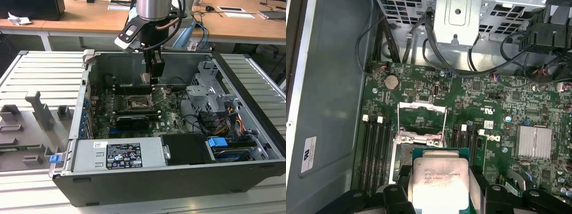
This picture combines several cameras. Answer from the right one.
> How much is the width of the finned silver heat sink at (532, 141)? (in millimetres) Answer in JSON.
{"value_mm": 47}
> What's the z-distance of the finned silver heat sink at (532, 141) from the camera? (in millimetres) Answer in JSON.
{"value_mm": 271}
